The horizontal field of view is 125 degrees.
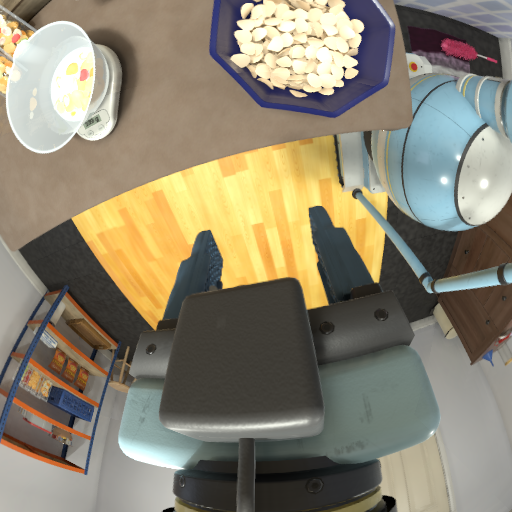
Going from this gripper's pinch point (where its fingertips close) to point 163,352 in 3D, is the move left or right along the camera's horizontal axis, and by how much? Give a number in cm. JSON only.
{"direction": "left", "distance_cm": 3.7}

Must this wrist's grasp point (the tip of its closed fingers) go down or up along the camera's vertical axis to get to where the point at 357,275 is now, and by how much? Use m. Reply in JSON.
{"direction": "down", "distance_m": 0.022}

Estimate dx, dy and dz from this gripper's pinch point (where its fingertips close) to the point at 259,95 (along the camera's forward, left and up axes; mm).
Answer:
(90, 0, 189)

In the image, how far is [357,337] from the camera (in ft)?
0.198

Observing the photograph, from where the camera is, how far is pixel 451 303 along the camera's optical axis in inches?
58.86

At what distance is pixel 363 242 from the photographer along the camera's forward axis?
138.7 cm

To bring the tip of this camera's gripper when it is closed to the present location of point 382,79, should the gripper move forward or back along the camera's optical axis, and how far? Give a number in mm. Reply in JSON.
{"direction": "forward", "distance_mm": 61}

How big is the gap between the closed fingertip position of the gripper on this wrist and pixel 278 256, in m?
1.294

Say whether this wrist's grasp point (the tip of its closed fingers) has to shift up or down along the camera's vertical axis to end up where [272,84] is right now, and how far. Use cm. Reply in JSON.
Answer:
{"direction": "up", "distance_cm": 23.9}

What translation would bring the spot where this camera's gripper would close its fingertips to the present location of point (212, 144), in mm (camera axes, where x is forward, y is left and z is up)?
(213, 80, 180)

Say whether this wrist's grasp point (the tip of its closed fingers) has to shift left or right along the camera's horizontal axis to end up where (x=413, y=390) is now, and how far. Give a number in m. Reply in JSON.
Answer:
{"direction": "right", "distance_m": 0.034}

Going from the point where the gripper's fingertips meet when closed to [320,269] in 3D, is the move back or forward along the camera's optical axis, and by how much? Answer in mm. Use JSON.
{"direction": "back", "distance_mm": 26}

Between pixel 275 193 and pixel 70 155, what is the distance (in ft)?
3.201

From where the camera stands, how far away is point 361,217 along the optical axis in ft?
4.182

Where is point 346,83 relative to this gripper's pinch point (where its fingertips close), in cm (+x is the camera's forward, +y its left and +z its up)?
(10.8, -13.1, 24.5)

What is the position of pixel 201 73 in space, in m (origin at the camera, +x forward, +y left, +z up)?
(0.291, 0.088, 0.295)

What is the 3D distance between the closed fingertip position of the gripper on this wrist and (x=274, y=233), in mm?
1192

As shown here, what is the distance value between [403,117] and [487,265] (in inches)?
57.95

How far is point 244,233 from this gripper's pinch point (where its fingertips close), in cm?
118.6

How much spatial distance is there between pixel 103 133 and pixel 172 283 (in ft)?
4.477
